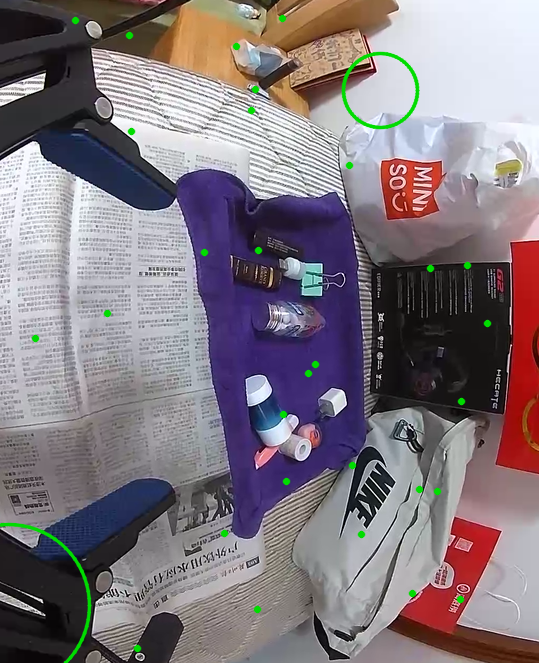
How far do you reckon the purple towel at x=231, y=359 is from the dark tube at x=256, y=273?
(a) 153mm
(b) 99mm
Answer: (b)
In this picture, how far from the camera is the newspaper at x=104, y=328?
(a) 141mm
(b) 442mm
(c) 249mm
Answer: (c)
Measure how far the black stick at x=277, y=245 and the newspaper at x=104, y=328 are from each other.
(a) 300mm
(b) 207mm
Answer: (b)
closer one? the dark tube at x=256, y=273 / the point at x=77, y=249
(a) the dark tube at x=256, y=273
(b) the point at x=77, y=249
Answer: (b)
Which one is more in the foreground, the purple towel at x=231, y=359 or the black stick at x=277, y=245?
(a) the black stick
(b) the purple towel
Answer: (b)
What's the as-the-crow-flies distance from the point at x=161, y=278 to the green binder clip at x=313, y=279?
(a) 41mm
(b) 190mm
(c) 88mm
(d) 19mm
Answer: (b)
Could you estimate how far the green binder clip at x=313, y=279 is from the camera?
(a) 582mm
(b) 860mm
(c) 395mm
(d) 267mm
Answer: (c)
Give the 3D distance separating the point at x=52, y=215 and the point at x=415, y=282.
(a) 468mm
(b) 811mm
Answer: (a)
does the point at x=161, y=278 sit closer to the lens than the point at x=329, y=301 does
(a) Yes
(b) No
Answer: (a)
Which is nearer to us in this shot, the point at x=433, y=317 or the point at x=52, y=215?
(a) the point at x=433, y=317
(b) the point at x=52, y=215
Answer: (b)
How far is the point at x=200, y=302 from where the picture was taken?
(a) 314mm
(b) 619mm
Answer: (a)
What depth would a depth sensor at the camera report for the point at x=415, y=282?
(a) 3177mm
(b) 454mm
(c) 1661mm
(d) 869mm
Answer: (b)
